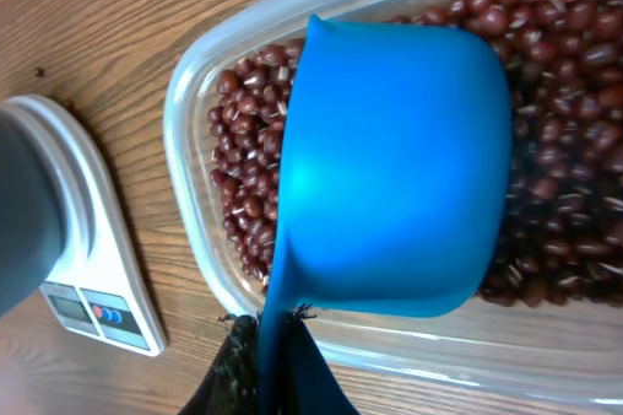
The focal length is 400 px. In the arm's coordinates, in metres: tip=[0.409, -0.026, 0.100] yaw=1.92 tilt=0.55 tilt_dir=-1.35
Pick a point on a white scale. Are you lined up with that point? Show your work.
White scale: pixel (93, 290)
Spot straight below the gripper: (405, 196)
Offset right in the picture ≈ -0.236 m
Offset up in the picture ≈ -0.126 m
Picture right, in the arm's axes = (cos(yaw), sin(yaw)) = (cos(1.92), sin(1.92)) = (-0.342, 0.940)
Picture up, in the arm's axes = (-sin(yaw), cos(yaw)) = (-0.940, -0.342)
Move = offset right × picture right + offset up × picture up = -0.236 × (-0.342, 0.940) + (-0.126) × (-0.940, -0.342) = (0.199, -0.179) m
Goal = tip + move = (0.409, -0.026) + (0.199, -0.179) = (0.608, -0.205) m
Distance to move = √(0.199² + (-0.179)²) = 0.268 m
Lined up (within 0.02 m)? 0.268 ≥ 0.02, so no
